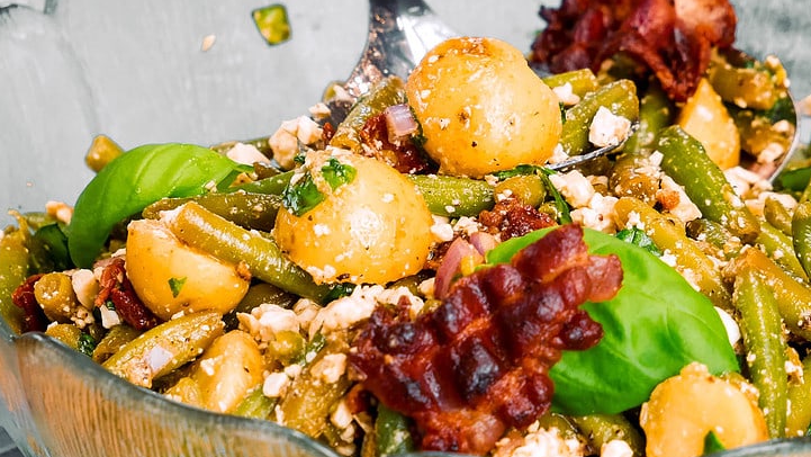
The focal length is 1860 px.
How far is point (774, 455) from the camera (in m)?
0.37
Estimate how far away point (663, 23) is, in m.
0.53
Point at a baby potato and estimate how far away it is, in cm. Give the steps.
Location: (483, 107)
Endpoints: (416, 66), (552, 150)
Span in the image = √((552 − 416)² + (150 − 66)²) = 160 px
Physical span ≈ 4.0 cm
Distance = focal length × physical span ÷ span in the image = 1860 × 4.0 ÷ 160 = 46.5 cm
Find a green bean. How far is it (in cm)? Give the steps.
Location: (763, 347)
Endpoints: (749, 268), (781, 437)
Span in the image = √((781 − 749)² + (437 − 268)²) = 172 px
Physical span ≈ 3.9 cm
Distance = focal length × physical span ÷ span in the image = 1860 × 3.9 ÷ 172 = 42.2 cm
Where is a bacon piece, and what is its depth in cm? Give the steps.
Location: (487, 343)
Endpoints: (390, 408), (616, 258)
Span in the image = √((616 − 390)² + (408 − 258)²) = 271 px
Physical span ≈ 5.8 cm
Distance = focal length × physical span ÷ span in the image = 1860 × 5.8 ÷ 271 = 39.8 cm
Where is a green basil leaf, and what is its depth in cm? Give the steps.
Location: (634, 331)
Endpoints: (487, 258), (727, 339)
Span in the image = √((727 − 487)² + (339 − 258)²) = 253 px
Physical span ≈ 5.5 cm
Distance = focal length × physical span ÷ span in the image = 1860 × 5.5 ÷ 253 = 40.4 cm
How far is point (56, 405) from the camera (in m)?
0.40
